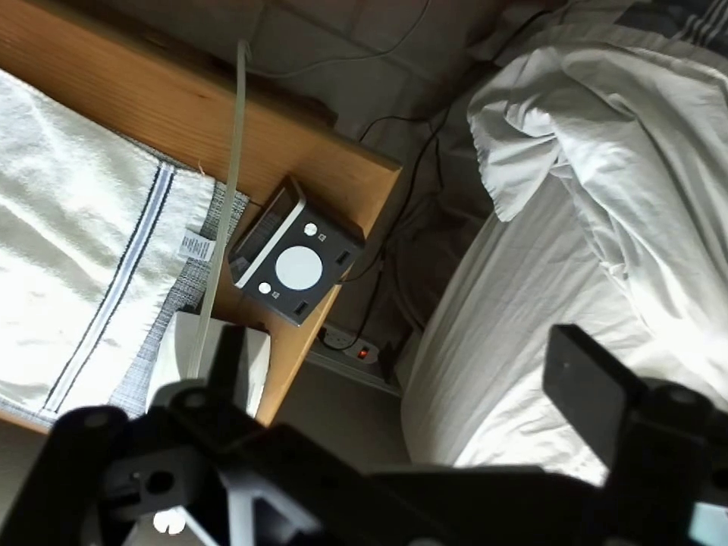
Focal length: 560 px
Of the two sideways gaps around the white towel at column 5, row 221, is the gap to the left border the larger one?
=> no
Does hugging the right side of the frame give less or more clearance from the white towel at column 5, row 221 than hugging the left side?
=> more
